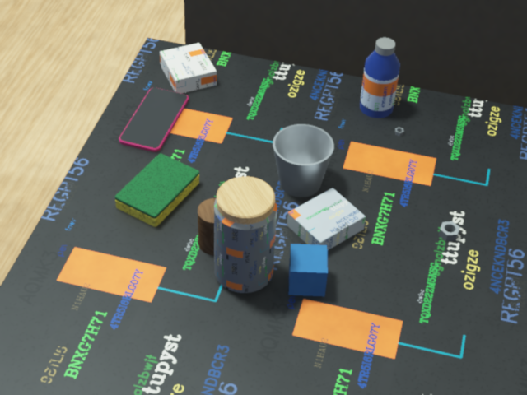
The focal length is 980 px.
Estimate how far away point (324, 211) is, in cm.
140.3
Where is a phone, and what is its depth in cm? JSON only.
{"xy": [154, 119], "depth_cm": 156.3}
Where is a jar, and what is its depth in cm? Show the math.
Pixel: (244, 234)
Edges: (214, 234), (275, 234)
Apparent size = 275 − 214 = 61 px
Real size ≈ 7.9 cm
Depth = focal length × real size ÷ apparent size = 980 × 7.9 ÷ 61 = 126.9 cm
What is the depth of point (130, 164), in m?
1.50
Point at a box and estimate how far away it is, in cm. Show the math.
Pixel: (326, 220)
Edges: (298, 236), (352, 205)
Apparent size = √((352 − 298)² + (236 − 205)²) = 62 px
Real size ≈ 9.0 cm
Depth = focal length × real size ÷ apparent size = 980 × 9.0 ÷ 62 = 142.3 cm
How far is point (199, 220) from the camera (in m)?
1.34
